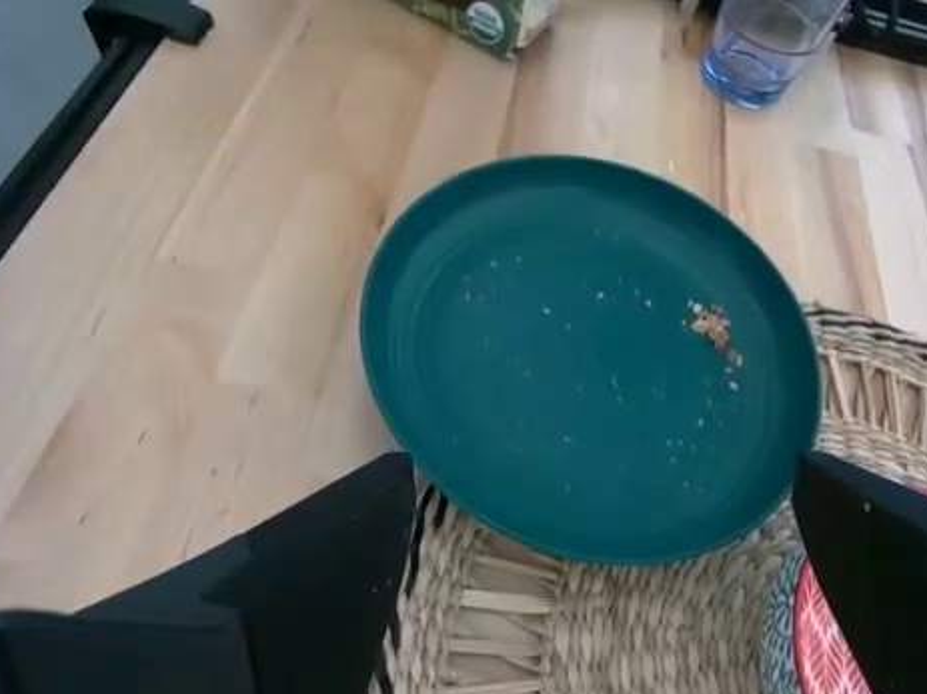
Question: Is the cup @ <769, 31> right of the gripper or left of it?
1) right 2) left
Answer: 1)

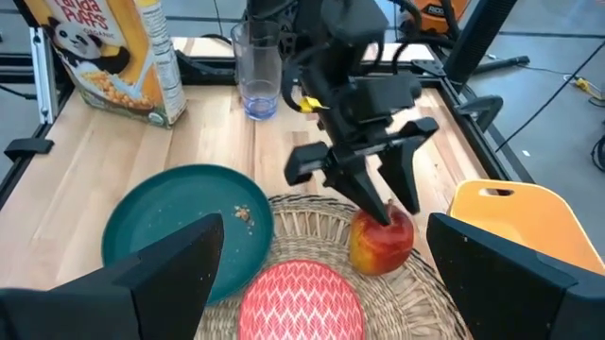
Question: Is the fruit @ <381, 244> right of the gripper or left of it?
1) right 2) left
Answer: 1)

